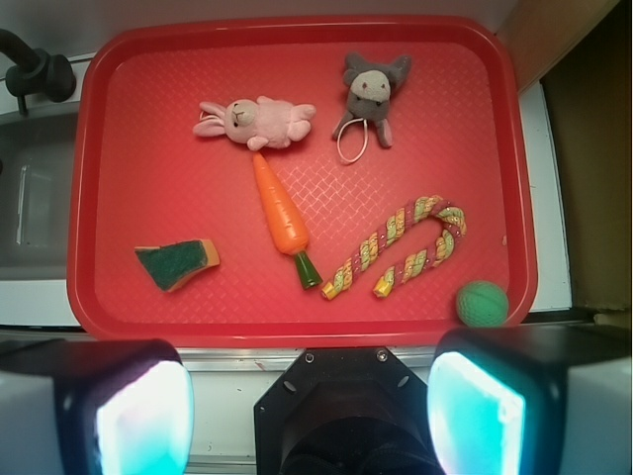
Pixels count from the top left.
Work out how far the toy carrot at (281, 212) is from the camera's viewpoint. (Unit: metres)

The camera is 0.279 metres from the toy carrot at (281, 212).

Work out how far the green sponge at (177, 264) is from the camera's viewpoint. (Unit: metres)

The camera is 0.270 metres from the green sponge at (177, 264).

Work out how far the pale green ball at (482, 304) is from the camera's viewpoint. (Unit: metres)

The camera is 0.262 metres from the pale green ball at (482, 304).

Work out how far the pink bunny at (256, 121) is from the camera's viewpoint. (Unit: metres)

The camera is 0.280 metres from the pink bunny at (256, 121).

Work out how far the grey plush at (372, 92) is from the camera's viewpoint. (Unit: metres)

The camera is 0.272 metres from the grey plush at (372, 92).

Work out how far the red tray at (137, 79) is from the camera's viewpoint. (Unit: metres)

The camera is 0.328 metres from the red tray at (137, 79).

